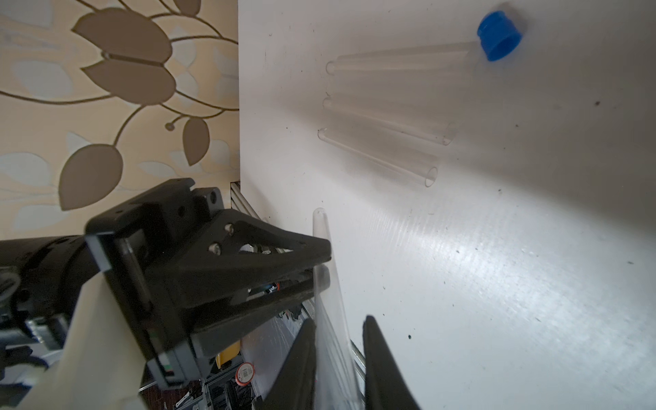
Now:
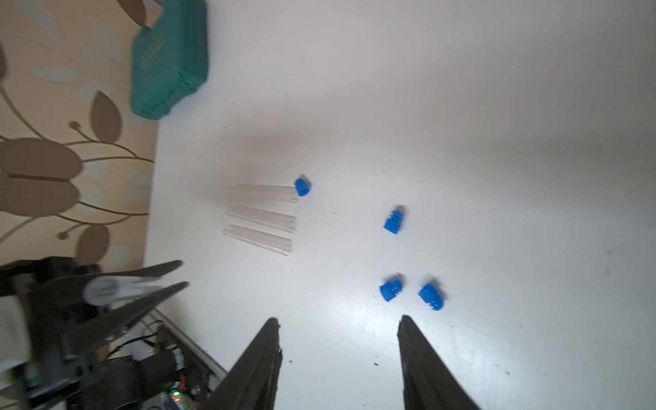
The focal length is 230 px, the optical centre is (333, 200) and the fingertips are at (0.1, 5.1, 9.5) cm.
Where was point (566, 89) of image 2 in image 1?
out of view
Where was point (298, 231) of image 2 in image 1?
[460, 139]
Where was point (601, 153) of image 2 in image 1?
out of view
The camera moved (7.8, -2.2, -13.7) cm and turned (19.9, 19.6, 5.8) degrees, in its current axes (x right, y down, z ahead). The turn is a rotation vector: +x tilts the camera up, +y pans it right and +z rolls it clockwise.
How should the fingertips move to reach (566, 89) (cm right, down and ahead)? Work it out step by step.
Same point in image 1: out of view, so can't triangulate
Depth by eye ≈ 17.8 cm
Right of the camera ≈ 18.1 cm
Down from the camera ≈ -8.1 cm
From the fingertips = (right, down, depth) − fingertips = (18.1, -8.1, 17.8) − (0.1, 5.1, 9.5) = (18.0, -13.2, 8.3) cm
Is that point where the fingertips would close? no
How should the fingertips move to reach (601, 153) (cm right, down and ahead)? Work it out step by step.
Same point in image 1: out of view, so can't triangulate
Depth by eye ≈ 16.6 cm
Right of the camera ≈ 19.5 cm
Down from the camera ≈ -3.2 cm
From the fingertips = (right, down, depth) − fingertips = (19.5, -3.2, 16.6) − (0.1, 5.1, 9.5) = (19.4, -8.3, 7.1) cm
Is that point where the fingertips would close? no
